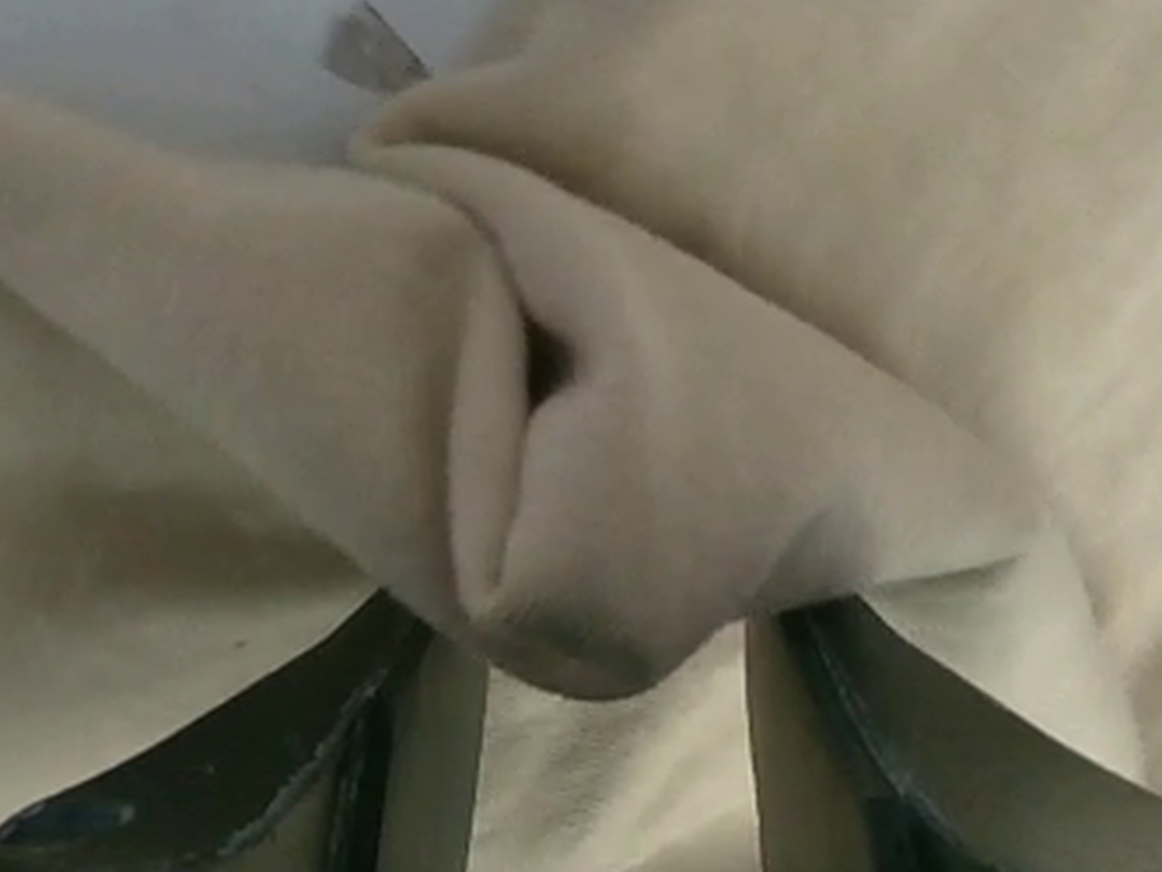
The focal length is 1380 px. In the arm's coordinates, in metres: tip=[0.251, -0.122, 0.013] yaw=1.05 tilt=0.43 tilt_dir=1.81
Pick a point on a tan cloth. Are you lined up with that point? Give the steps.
Tan cloth: at (1086, 169)
Where the gripper would land: (584, 513)
Offset right in the image ~ 0.058 m
Offset up in the image ~ 0.035 m
Image right, in the arm's axes = (cos(yaw), sin(yaw)) = (cos(1.05), sin(1.05)) = (0.498, 0.867)
Image up, in the arm's axes = (-sin(yaw), cos(yaw)) = (-0.867, 0.498)
Move = offset right * image right + offset up * image up = 0.058 * (0.498, 0.867) + 0.035 * (-0.867, 0.498) = (-0.001, 0.068) m
Goal = tip + move = (0.251, -0.122) + (-0.001, 0.068) = (0.250, -0.054) m
Length of the move = sqrt((-0.001)**2 + 0.068**2) = 0.068 m
Lined up (within 0.02 m)? 0.068 >= 0.02, so no
